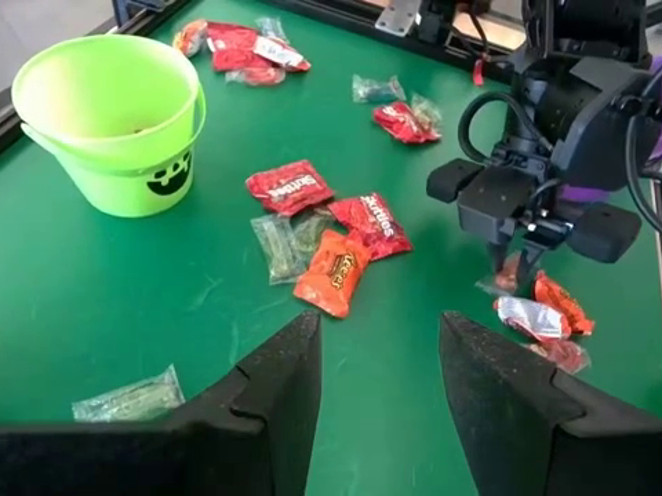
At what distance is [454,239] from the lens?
1.594ft

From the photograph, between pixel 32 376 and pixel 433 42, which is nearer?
pixel 32 376

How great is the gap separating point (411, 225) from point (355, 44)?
1.131 feet

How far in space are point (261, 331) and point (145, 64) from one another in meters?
0.285

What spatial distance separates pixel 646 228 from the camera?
53.3 centimetres

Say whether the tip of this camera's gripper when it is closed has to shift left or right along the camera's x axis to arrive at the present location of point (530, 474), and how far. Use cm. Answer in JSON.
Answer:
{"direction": "right", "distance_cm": 1.7}

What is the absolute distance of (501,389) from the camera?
0.240 feet

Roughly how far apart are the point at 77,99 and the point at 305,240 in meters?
0.258

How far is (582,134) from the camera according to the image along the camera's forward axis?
0.275 meters

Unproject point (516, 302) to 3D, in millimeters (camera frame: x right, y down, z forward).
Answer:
(182, 53, 433)

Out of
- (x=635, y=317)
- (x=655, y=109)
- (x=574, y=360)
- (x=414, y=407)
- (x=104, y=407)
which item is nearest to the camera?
(x=655, y=109)

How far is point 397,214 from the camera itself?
495 millimetres

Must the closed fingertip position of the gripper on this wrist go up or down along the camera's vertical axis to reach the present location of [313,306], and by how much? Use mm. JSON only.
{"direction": "down", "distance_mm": 34}

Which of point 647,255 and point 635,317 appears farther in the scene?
point 647,255

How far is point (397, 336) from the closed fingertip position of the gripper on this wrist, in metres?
0.312

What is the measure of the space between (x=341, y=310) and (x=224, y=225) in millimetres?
152

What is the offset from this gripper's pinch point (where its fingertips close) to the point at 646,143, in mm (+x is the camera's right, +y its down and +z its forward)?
(191, -88, 174)

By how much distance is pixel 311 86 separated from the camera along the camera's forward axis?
0.608 m

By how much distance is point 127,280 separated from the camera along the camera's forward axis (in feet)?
1.347

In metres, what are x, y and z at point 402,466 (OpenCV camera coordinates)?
(0.056, 0.173, 0.348)

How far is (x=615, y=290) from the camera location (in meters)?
0.473

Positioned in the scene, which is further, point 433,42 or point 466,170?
point 433,42

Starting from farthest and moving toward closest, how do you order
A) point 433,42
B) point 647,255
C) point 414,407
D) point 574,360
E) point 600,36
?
point 433,42 → point 647,255 → point 574,360 → point 414,407 → point 600,36

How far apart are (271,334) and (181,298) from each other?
0.289 feet

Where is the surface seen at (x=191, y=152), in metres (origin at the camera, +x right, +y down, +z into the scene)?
(-0.137, -0.094, 0.443)

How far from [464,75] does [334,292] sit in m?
0.446

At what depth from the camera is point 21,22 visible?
2004 mm
